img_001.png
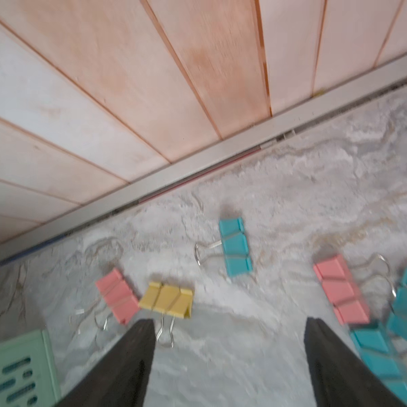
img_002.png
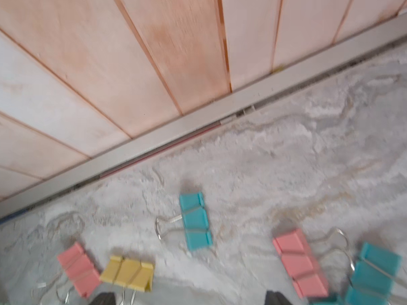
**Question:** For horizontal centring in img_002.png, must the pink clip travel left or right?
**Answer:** left

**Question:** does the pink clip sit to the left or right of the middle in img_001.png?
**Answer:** right

